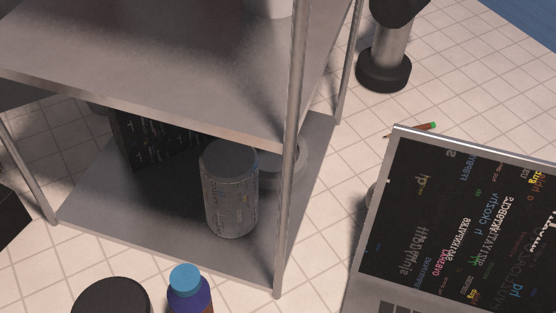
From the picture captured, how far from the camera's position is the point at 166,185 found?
664 millimetres

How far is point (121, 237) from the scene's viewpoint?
0.611 metres

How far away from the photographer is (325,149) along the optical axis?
716 mm

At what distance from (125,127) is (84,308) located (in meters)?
0.215

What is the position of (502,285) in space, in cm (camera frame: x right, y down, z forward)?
(24.4, 14.0, 53.5)

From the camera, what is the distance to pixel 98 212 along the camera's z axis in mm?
633

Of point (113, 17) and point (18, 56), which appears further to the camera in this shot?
point (113, 17)

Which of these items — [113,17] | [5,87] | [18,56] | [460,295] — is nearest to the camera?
[18,56]

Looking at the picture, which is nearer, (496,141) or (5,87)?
(496,141)

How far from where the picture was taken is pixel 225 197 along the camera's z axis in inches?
21.42

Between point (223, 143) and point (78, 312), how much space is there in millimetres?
238

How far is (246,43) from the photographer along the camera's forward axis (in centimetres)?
45.3

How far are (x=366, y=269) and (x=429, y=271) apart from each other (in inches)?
2.78

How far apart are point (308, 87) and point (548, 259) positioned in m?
0.308

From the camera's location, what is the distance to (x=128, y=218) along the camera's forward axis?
629 millimetres

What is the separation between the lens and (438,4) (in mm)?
990

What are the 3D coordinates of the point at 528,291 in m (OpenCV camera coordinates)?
(0.269, 0.145, 0.529)

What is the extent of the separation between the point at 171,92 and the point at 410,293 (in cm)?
36.7

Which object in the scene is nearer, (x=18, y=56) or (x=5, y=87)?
(x=18, y=56)

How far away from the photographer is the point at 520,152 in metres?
0.745

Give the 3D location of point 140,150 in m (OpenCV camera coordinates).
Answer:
(-0.182, -0.008, 0.652)

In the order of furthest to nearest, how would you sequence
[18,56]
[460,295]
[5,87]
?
[5,87] → [460,295] → [18,56]

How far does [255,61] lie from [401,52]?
1.347 feet
